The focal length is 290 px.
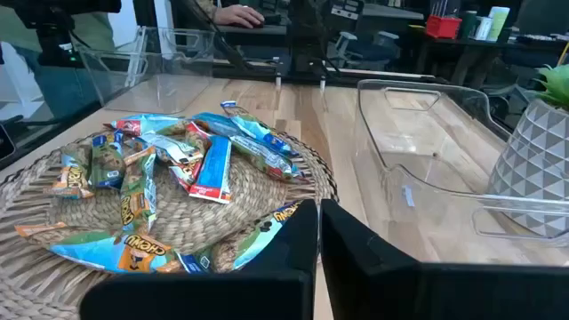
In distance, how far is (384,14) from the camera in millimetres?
1096

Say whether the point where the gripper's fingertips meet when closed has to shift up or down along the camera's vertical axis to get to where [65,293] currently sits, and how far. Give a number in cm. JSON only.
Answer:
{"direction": "down", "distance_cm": 8.1}

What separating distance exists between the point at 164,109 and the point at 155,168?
210mm

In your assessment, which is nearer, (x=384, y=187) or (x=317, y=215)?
(x=317, y=215)

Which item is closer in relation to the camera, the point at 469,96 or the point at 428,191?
the point at 428,191

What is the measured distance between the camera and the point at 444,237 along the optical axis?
29.5 cm

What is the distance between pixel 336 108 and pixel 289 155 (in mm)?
243

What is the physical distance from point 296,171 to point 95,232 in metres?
0.210

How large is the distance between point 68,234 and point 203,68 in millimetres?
485

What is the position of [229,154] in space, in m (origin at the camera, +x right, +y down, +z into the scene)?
(-0.074, -0.008, 0.366)

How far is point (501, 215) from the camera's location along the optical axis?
333 mm

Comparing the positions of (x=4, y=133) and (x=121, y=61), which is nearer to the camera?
(x=4, y=133)

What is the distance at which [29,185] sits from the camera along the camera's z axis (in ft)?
0.987

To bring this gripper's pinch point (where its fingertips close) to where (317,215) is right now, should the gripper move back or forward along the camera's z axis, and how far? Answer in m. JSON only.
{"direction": "back", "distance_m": 0.019}

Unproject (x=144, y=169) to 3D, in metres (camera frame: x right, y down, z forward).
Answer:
(-0.158, 0.009, 0.316)

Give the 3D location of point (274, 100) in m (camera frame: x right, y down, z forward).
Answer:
(-0.029, -0.128, 0.608)

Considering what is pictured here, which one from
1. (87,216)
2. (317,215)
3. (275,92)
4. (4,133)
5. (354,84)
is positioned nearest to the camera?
(317,215)

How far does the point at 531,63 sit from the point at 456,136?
98.16 inches

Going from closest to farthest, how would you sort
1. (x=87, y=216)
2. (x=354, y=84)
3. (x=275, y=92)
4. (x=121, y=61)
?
(x=87, y=216), (x=121, y=61), (x=275, y=92), (x=354, y=84)

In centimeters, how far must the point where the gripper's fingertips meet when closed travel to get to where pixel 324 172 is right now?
27.4

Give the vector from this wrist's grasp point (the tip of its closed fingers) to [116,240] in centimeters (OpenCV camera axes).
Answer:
(-15.2, 4.7, 12.7)

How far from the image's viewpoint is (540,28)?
2.274m

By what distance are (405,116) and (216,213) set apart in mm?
443

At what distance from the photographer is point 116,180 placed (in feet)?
1.030

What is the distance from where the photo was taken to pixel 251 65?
0.754 metres

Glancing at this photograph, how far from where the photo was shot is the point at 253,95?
0.620 meters

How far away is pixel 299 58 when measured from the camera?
0.693 meters
